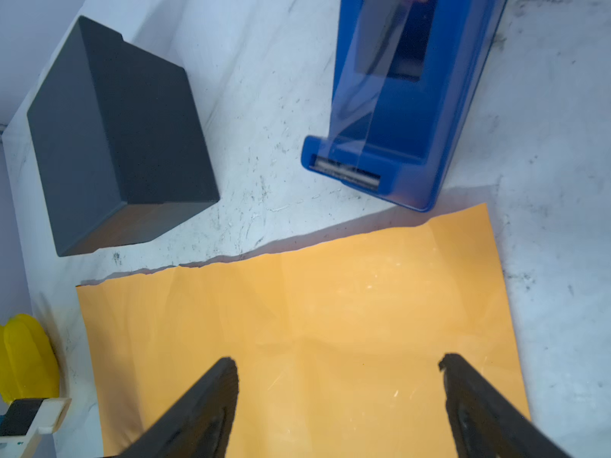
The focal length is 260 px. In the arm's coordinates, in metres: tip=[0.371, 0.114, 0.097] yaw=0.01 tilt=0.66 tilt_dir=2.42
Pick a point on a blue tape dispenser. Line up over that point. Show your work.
Blue tape dispenser: pixel (413, 46)
Spot straight below the gripper: (396, 301)
Gap right in the image: about 0.023 m
Gap up in the image: about 0.113 m
Image right, in the arm's axes = (cos(yaw), sin(yaw)) = (cos(0.01), sin(0.01)) = (1.000, 0.010)
Image up, in the arm's axes = (-sin(yaw), cos(yaw)) = (-0.010, 1.000)
Move = gap right * image right + gap up * image up = 0.023 * (1.000, 0.010) + 0.113 * (-0.010, 1.000) = (0.022, 0.113) m
Target = tip + move = (0.371, 0.114) + (0.022, 0.113) = (0.393, 0.227) m
Distance to move = sqrt(0.022^2 + 0.113^2) = 0.115 m
Lined up to begin with (within 0.02 m)? 0.115 >= 0.02, so no
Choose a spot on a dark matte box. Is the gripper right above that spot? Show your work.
Dark matte box: pixel (125, 169)
Spot straight below the gripper: (396, 301)
Gap right in the image: about -0.164 m
Gap up in the image: about 0.082 m
Image right, in the arm's axes = (cos(yaw), sin(yaw)) = (cos(0.01), sin(0.01)) = (1.000, 0.010)
Image up, in the arm's axes = (-sin(yaw), cos(yaw)) = (-0.010, 1.000)
Move = gap right * image right + gap up * image up = -0.164 * (1.000, 0.010) + 0.082 * (-0.010, 1.000) = (-0.165, 0.080) m
Target = tip + move = (0.371, 0.114) + (-0.165, 0.080) = (0.206, 0.194) m
Distance to move = sqrt((-0.165)^2 + 0.080^2) = 0.183 m
Lined up (within 0.02 m)? 0.183 >= 0.02, so no
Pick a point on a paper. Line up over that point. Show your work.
Paper: pixel (337, 321)
Spot straight below the gripper: (396, 301)
Gap right in the image: about -0.043 m
Gap up in the image: about -0.021 m
Image right, in the arm's axes = (cos(yaw), sin(yaw)) = (cos(0.01), sin(0.01)) = (1.000, 0.010)
Image up, in the arm's axes = (-sin(yaw), cos(yaw)) = (-0.010, 1.000)
Move = gap right * image right + gap up * image up = -0.043 * (1.000, 0.010) + (-0.021) * (-0.010, 1.000) = (-0.043, -0.021) m
Target = tip + move = (0.371, 0.114) + (-0.043, -0.021) = (0.328, 0.093) m
Distance to move = sqrt((-0.043)^2 + (-0.021)^2) = 0.048 m
Lined up to begin with (within 0.02 m)? 0.048 >= 0.02, so no
